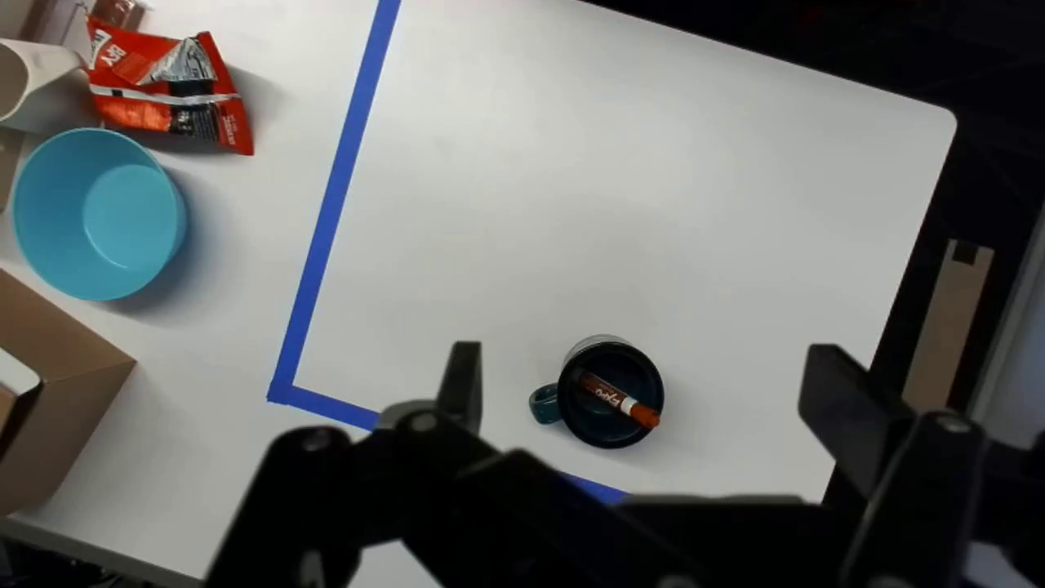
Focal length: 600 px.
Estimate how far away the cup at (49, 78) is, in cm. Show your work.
Actual size ~ 9.1 cm
Opposite edges: (49, 45), (49, 135)
Size in the image = 135 - 45 = 90 px
Distance = focal length * actual size / size in the image = 600 * 9.1 / 90 = 60.7 cm
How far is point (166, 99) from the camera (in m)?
0.627
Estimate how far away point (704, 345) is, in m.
0.659
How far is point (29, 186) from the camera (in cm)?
63.4
